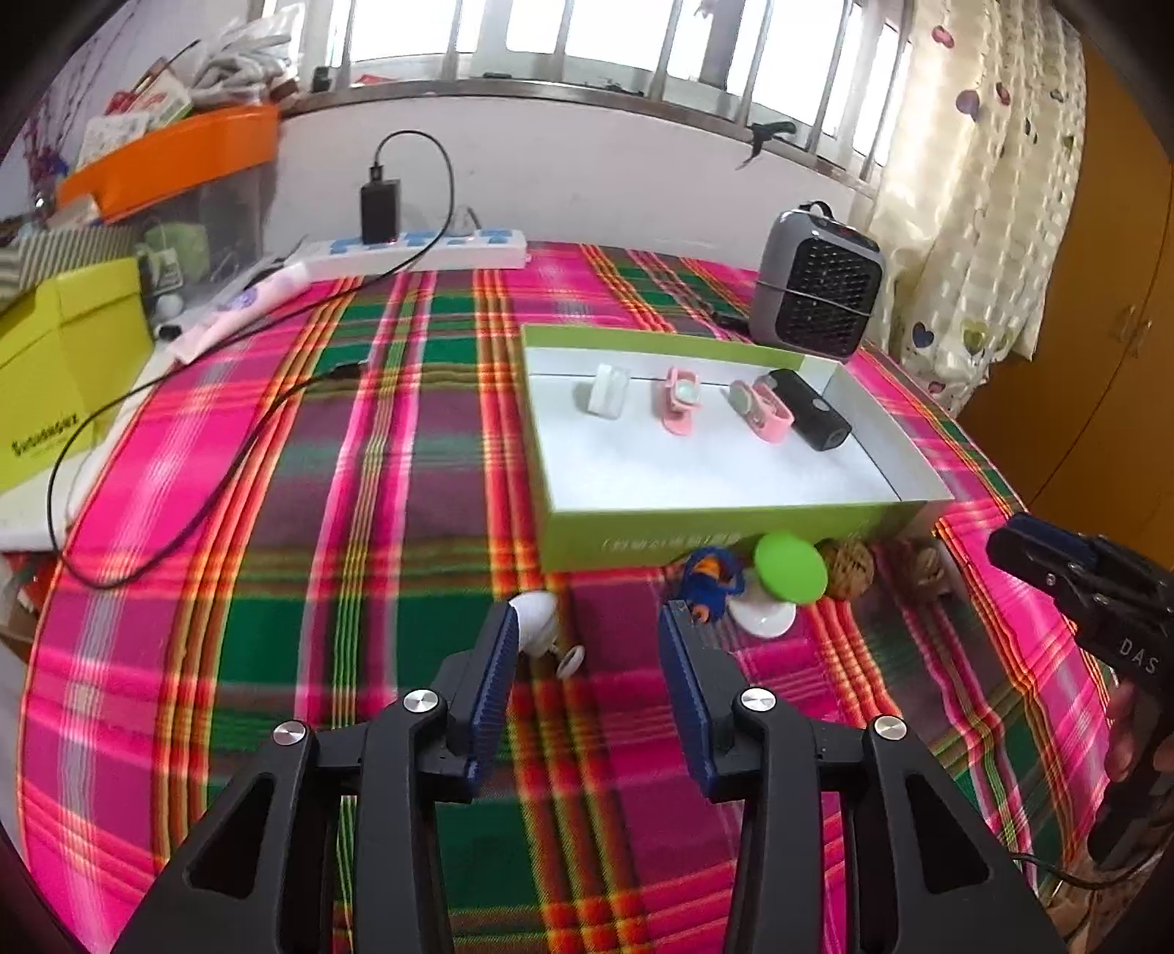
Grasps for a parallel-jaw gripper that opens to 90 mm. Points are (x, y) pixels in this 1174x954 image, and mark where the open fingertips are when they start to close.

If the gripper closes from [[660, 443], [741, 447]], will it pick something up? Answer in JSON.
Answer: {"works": false, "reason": "slips"}

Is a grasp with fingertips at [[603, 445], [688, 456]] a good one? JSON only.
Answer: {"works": false, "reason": "misses"}

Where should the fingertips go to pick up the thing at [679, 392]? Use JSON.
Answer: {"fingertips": [[646, 404], [709, 418]]}

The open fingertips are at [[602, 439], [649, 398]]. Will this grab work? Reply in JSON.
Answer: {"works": false, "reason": "slips"}

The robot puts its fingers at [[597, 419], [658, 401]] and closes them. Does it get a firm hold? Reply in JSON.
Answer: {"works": false, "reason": "blocked"}

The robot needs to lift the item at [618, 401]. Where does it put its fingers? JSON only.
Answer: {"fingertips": [[569, 400], [640, 412]]}

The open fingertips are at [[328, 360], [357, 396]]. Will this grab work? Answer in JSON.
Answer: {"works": true}

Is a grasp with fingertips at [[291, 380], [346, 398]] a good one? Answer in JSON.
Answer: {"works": true}

